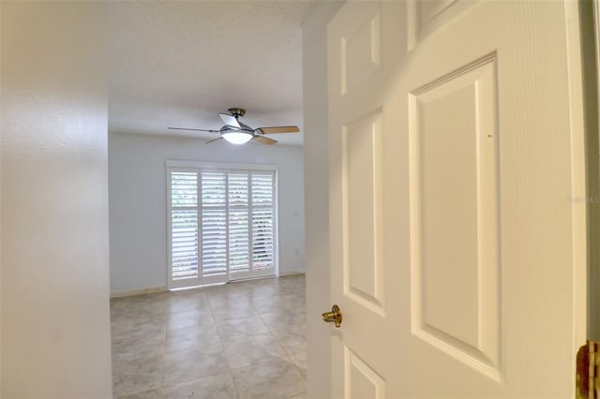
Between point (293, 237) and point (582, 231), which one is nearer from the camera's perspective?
point (582, 231)

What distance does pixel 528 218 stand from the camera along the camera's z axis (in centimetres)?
46

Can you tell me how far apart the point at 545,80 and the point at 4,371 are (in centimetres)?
125

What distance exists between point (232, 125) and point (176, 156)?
83.6 inches

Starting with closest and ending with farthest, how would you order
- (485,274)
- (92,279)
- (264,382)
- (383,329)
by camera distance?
(485,274), (383,329), (92,279), (264,382)

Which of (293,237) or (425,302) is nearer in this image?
(425,302)

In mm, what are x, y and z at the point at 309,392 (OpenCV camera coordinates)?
(61, 1206, 1655)

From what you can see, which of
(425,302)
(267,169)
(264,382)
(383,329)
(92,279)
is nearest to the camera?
(425,302)

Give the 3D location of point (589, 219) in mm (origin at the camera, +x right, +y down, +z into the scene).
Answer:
(451, 31, 415)

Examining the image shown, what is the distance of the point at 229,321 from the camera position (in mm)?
3311

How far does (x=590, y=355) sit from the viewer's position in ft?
1.32

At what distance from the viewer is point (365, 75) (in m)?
0.88

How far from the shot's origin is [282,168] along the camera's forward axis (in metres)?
5.24

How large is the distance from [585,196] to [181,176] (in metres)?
4.79

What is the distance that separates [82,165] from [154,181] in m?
3.59

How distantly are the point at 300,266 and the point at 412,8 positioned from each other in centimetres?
510

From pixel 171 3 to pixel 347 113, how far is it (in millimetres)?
1227

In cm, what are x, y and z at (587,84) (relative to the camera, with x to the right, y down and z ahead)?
(45, -18, 42)

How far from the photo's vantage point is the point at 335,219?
1056mm

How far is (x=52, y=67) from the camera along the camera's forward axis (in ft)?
2.84

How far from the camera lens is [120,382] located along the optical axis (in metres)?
2.19

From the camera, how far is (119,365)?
7.93ft

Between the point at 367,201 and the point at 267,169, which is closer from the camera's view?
the point at 367,201
